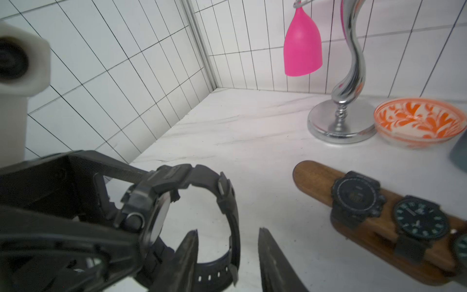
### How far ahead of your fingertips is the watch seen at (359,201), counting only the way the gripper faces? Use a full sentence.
Ignoring sideways offset, the watch seen at (359,201) is ahead of the fingertips along the gripper's axis by 9.1 centimeters.

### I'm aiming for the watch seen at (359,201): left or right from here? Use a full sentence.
To grasp the watch seen at (359,201), the jaws have to slide right.

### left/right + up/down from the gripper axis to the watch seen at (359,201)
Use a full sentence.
To line the gripper up with the watch seen at (359,201) in its own frame, it should move 16.3 centimeters to the right and 5.9 centimeters down.

